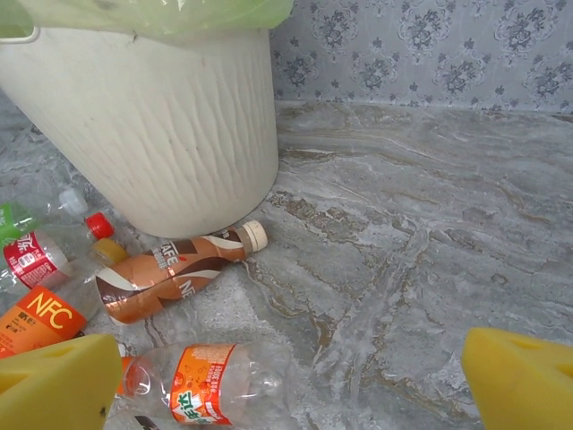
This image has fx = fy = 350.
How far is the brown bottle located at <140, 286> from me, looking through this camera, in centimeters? 31.0 centimeters
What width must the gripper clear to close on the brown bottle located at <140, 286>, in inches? 2.1 inches
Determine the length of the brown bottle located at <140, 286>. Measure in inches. 6.3 inches
